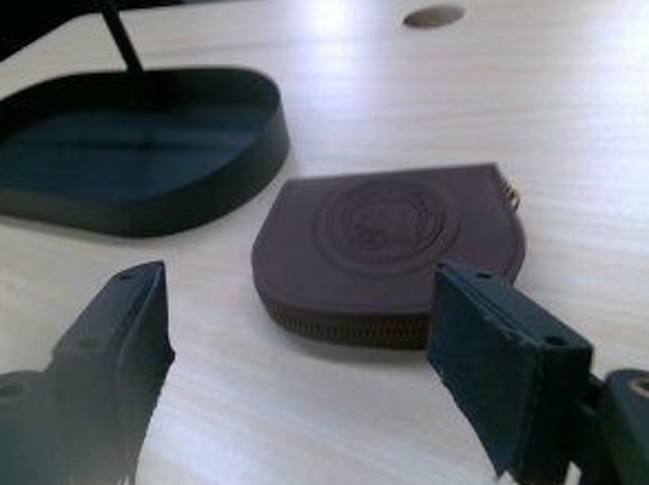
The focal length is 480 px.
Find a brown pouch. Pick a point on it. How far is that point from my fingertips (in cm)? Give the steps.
Where the fingertips would meet: pixel (296, 293), depth: about 11.2 cm
Brown pouch: pixel (357, 233), depth: about 20.4 cm
Forward = object depth - fingertip depth = 20.4 - 11.2 = 9.2 cm
Right of the fingertips: about 3.3 cm
Down from the fingertips: about -2.0 cm
Straight-line distance = sqrt(forward^2 + right^2 + down^2) = sqrt(9.2^2 + 3.3^2 + (-2.0)^2) = 10.0 cm
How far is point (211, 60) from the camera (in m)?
0.451
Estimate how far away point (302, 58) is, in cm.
40.3
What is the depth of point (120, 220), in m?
0.275
